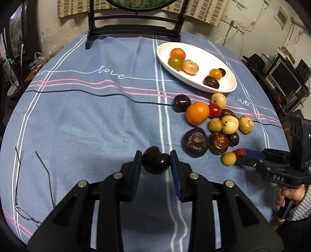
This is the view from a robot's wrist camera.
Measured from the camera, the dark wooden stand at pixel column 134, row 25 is 13.4 in away.
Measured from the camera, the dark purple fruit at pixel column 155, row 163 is 4.5 in away.
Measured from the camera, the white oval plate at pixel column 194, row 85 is 9.6 in away.
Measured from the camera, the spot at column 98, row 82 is 8.7 in away.
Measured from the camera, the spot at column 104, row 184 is 2.6 in away.
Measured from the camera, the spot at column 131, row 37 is 14.8 in away.
